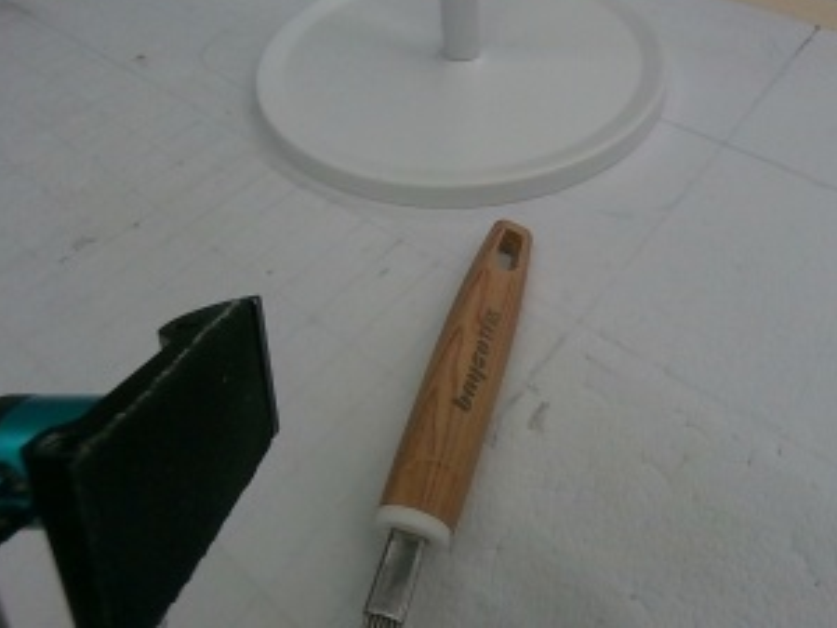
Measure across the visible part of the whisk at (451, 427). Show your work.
Real span: about 2.0 cm
Edge pixels: (414, 415), (480, 437)
Span in the image = sqrt((480 - 414)^2 + (437 - 415)^2) = 70 px
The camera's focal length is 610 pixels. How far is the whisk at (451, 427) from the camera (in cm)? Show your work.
Distance = focal length * real span / span in the image = 610 * 2.0 / 70 = 17.4 cm
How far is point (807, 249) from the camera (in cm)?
23.5
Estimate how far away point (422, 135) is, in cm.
26.8
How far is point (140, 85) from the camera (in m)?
0.32
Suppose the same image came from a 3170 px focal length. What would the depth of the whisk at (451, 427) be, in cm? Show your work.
Distance = focal length * real span / span in the image = 3170 * 2.0 / 70 = 90.6 cm
